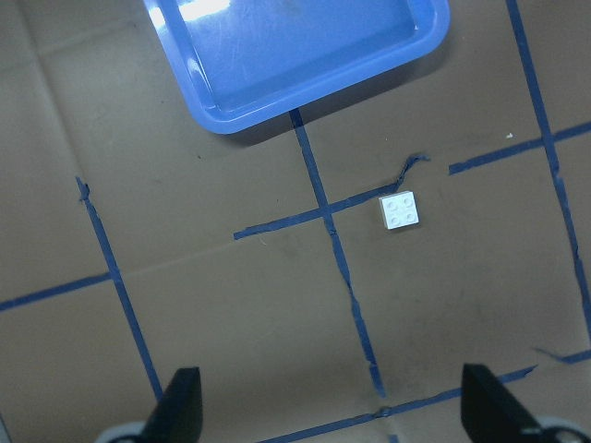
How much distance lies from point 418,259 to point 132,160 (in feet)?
1.063

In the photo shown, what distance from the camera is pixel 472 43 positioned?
431 mm

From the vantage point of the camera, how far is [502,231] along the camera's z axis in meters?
0.452

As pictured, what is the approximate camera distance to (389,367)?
1.563ft

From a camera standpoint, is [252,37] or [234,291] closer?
[252,37]

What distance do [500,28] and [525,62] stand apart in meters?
0.042

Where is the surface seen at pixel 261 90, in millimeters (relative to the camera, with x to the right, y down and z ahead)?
(-37, -135, 443)

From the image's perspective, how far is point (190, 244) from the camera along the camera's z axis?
0.467 metres

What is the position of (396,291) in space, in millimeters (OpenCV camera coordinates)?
(107, 75, 465)

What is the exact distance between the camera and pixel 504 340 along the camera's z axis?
467mm

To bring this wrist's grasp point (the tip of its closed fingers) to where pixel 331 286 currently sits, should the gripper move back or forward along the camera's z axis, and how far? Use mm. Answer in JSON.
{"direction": "forward", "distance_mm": 307}

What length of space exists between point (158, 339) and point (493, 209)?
0.390 metres

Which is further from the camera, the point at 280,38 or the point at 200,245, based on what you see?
the point at 200,245

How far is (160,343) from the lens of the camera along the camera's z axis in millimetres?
482

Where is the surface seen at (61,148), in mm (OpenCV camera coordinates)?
(-254, -79, 461)

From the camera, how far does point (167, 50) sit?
1.364ft

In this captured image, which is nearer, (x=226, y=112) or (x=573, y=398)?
(x=226, y=112)

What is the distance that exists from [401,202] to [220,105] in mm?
211

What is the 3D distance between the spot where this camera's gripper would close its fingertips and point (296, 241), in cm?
30.5

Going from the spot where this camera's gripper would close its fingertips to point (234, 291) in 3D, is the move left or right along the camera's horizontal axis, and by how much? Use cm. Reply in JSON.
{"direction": "left", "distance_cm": 8.1}

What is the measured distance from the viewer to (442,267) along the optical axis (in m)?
0.460

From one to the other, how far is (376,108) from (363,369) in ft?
0.931

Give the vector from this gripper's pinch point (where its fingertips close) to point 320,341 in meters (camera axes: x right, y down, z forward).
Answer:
(0.014, 0.075, 0.315)

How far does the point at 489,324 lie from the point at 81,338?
1.488ft

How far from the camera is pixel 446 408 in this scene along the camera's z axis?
47.9 cm
